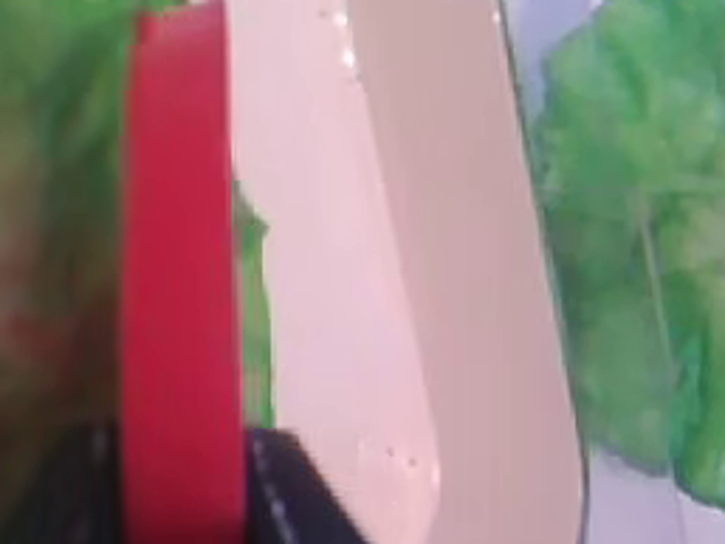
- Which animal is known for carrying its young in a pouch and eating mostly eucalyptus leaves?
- The koala carries its young in a pouch and eats mostly eucalyptus leaves.
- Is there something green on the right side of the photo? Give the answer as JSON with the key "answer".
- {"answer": "yes"}
- The surface at x=526, y=46 and the spot seen at x=181, y=286: which is further from the camera?
- I'd go with the surface at x=526, y=46.
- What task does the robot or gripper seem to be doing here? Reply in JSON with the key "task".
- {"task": "handling leafy green food at a pale tray"}
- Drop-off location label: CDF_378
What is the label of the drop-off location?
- CDF_378
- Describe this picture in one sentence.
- A blurry close-up shows a flat red strip with dark parts near its lower end, in front of a pale pinkish-white tray with leafy green material on both sides.
